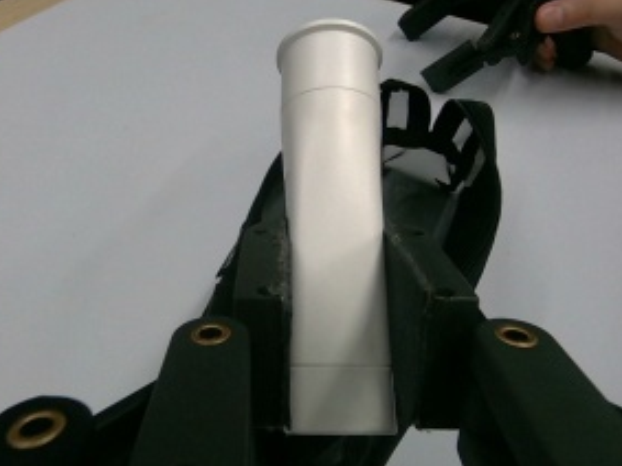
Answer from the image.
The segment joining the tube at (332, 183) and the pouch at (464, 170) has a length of 7.3 inches.
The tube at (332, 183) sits 4.2 inches from the camera.
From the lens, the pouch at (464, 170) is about 10.6 inches away.
